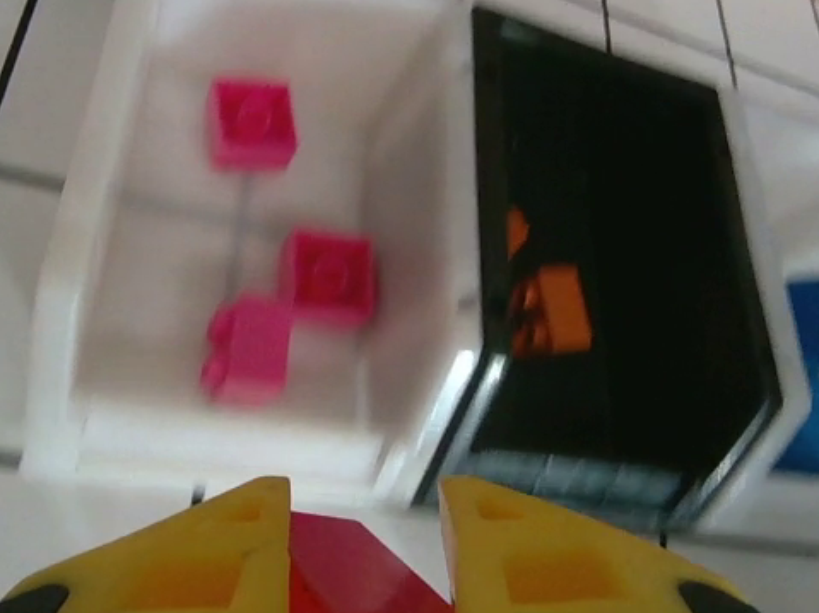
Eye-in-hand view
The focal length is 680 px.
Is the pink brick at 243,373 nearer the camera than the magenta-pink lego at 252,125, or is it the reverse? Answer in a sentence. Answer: Of the pink brick at 243,373 and the magenta-pink lego at 252,125, the camera is closer to the pink brick.
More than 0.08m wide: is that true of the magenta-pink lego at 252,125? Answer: No
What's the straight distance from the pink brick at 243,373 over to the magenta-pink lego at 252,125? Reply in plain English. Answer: Straight-line distance, the pink brick at 243,373 to the magenta-pink lego at 252,125: 10cm.
